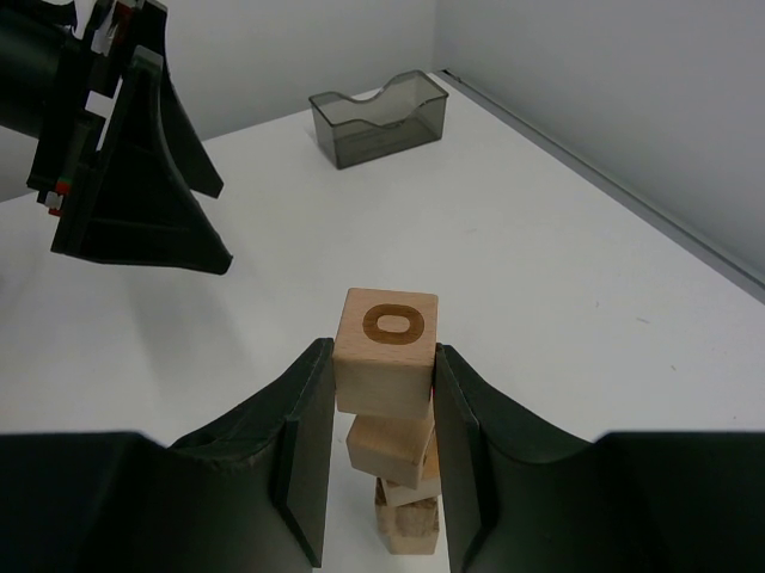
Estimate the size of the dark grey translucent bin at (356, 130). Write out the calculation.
Real span ≈ 16.4 cm
Opposite edges: (317, 134), (445, 103)
Span in the image = √((445 - 317)² + (134 - 103)²) = 132 px
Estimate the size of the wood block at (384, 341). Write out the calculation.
Real span ≈ 4.1 cm
Opposite edges: (379, 416), (389, 291)
Span in the image = √((389 - 379)² + (416 - 291)²) = 125 px
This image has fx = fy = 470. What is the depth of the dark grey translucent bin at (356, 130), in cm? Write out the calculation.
Depth = focal length × real span / span in the image = 470 × 16.4 / 132 = 58.4 cm
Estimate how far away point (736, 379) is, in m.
0.39
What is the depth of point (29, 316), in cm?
44.1
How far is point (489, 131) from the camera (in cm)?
64.8
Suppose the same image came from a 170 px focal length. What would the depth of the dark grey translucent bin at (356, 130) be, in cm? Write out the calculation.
Depth = focal length × real span / span in the image = 170 × 16.4 / 132 = 21.1 cm
